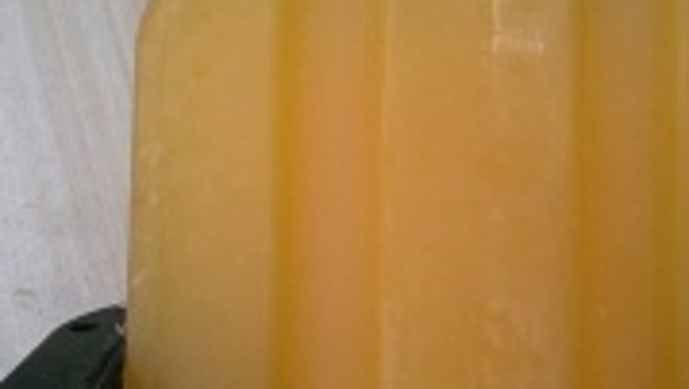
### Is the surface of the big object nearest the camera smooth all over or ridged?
Ridged, with vertical bands

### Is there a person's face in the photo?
No

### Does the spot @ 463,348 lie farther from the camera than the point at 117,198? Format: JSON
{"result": false}

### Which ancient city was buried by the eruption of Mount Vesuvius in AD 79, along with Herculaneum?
Pompeii

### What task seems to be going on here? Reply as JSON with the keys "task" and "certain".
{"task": "possibly approaching or handling a yellow-orange ridged object", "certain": false}

